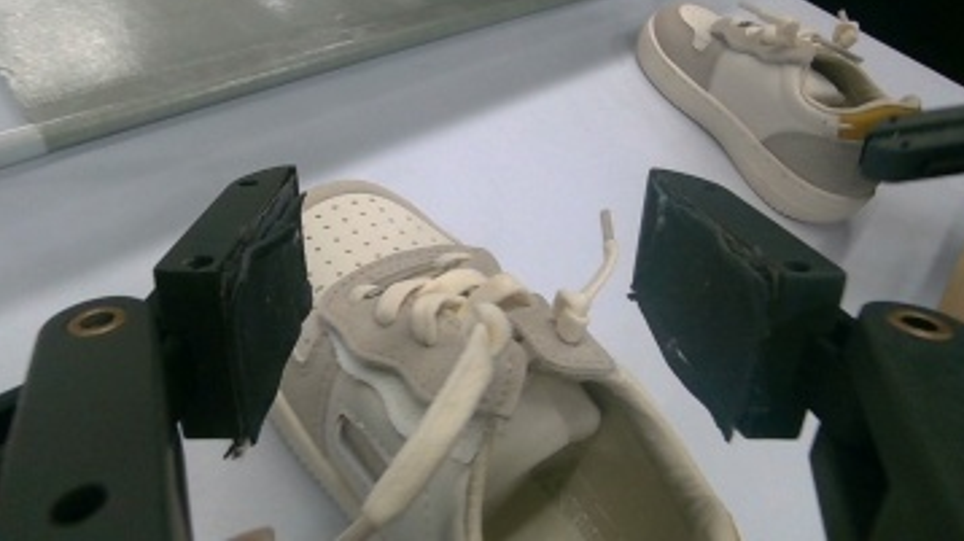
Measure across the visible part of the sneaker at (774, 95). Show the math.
Real size ≈ 8.6 cm
Opposite edges: (723, 144), (852, 22)
Apparent size = sqrt((852 - 723)^2 + (144 - 22)^2) = 178 px
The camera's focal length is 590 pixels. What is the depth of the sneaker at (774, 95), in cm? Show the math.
Depth = focal length * real size / apparent size = 590 * 8.6 / 178 = 28.5 cm
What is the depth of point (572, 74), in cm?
33.3
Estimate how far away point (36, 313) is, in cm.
17.0
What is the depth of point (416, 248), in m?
0.16
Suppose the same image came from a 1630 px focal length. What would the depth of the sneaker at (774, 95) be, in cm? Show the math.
Depth = focal length * real size / apparent size = 1630 * 8.6 / 178 = 78.8 cm
